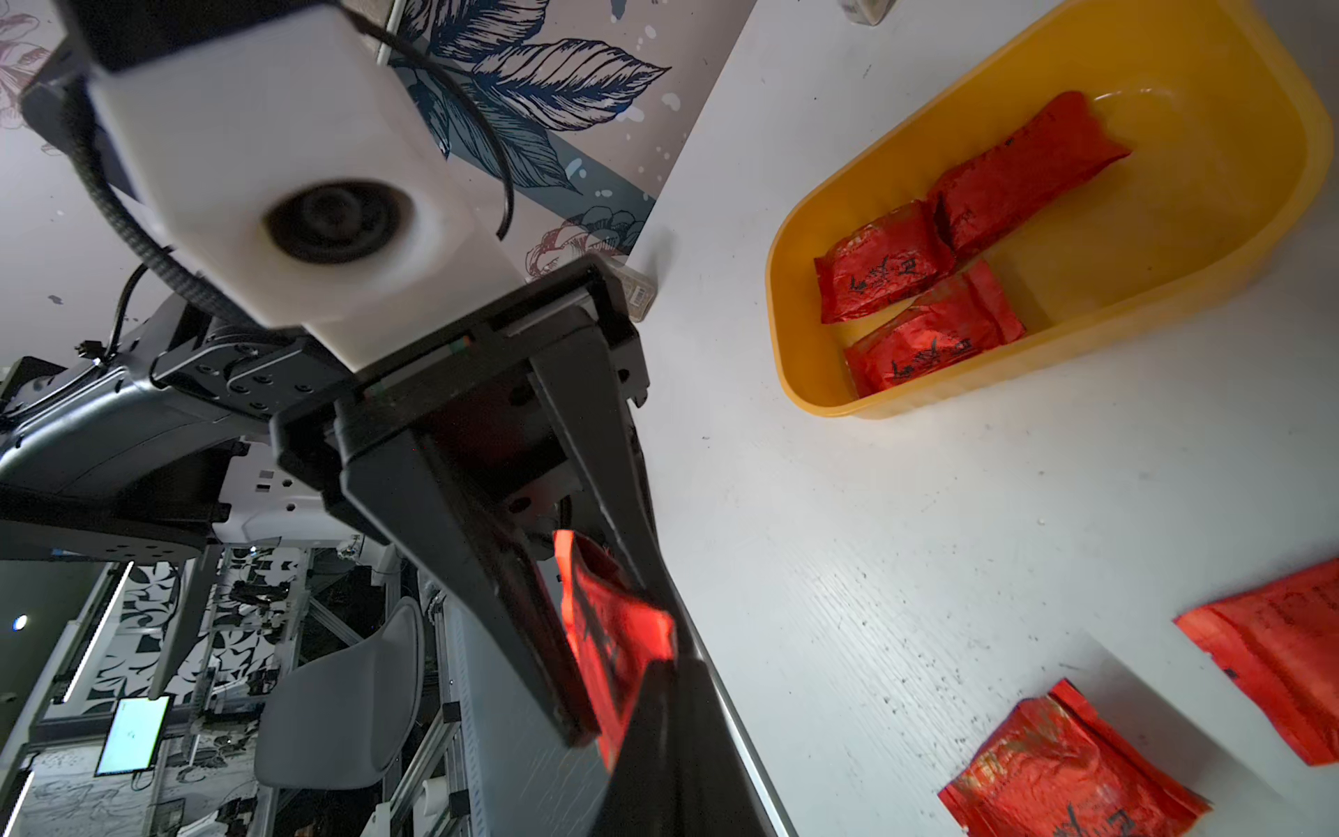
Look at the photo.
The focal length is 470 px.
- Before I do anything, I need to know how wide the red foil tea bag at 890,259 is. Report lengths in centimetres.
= 6
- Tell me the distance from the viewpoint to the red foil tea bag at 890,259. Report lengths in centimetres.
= 32
